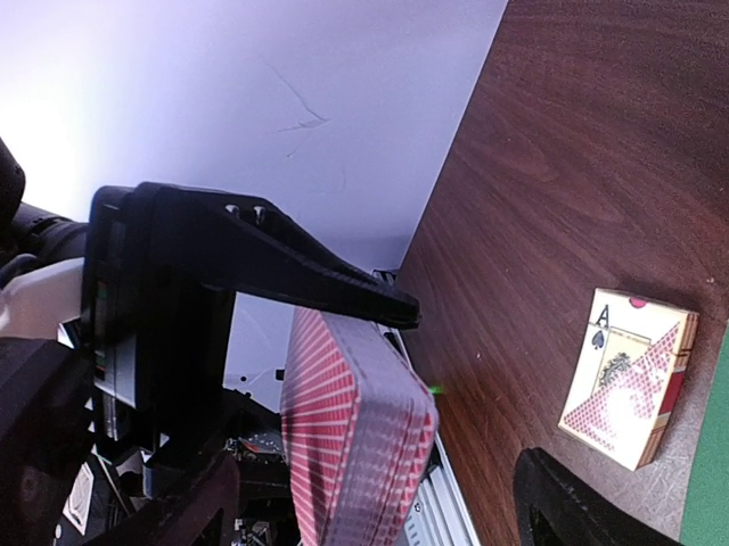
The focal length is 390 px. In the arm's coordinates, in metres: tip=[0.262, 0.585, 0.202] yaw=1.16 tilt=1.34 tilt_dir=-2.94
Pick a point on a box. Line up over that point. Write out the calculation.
Box: at (639, 338)
Where the gripper would land: (376, 476)
Offset right in the picture ≈ -0.003 m
Offset up in the picture ≈ 0.053 m
Picture right, in the arm's axes = (cos(yaw), sin(yaw)) = (cos(1.16), sin(1.16)) = (0.399, 0.917)
Picture up, in the arm's axes = (-sin(yaw), cos(yaw)) = (-0.917, 0.399)
Move = offset right × picture right + offset up × picture up = -0.003 × (0.399, 0.917) + 0.053 × (-0.917, 0.399) = (-0.050, 0.018) m
Goal = tip + move = (0.262, 0.585) + (-0.050, 0.018) = (0.212, 0.603) m
Length of the move = √((-0.050)² + 0.018²) = 0.053 m
Lined up before the move (within 0.02 m)? 0.053 ≥ 0.02, so no
